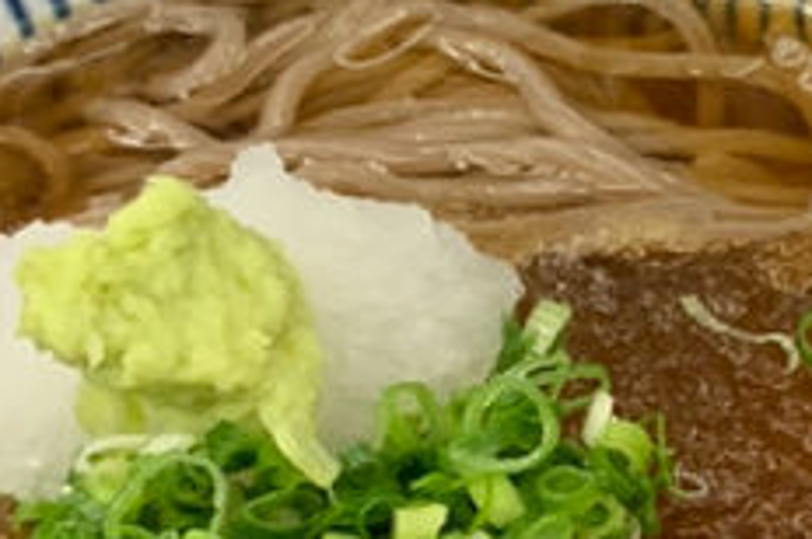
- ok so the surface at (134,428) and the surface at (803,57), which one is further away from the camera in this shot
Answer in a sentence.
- Comparing the surface at (134,428) with the surface at (803,57), the object at greater depth is the surface at (803,57).
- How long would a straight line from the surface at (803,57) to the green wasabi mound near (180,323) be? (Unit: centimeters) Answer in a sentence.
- The estimated distance from the green wasabi mound near (180,323) to the surface at (803,57) is 10.0 centimeters.
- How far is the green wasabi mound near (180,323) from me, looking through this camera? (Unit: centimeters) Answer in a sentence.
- The green wasabi mound near (180,323) has a depth from the camera of 33.2 centimeters.
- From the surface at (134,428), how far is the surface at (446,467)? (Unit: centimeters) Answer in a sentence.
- The surface at (134,428) and the surface at (446,467) are 2.9 centimeters apart.
